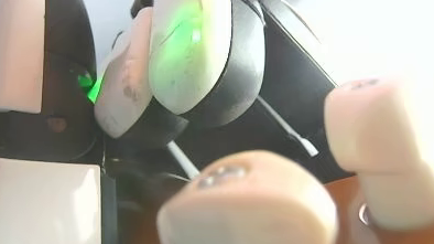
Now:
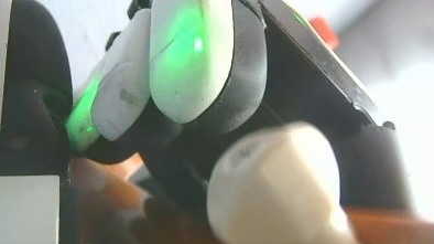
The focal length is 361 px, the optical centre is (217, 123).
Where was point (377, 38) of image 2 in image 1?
out of view
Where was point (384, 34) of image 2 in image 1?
out of view
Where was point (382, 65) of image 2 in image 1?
out of view
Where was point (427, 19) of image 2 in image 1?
out of view
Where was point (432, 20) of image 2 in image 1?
out of view
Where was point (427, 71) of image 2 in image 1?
out of view
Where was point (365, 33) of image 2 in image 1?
out of view
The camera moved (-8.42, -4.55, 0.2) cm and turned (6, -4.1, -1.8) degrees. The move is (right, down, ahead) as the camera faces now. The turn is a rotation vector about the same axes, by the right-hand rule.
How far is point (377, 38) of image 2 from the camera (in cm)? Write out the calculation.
Match in image 1: out of view, so can't triangulate
Depth ≈ 43.8 cm
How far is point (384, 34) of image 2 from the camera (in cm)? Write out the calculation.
Match in image 1: out of view, so can't triangulate
Depth ≈ 42.8 cm
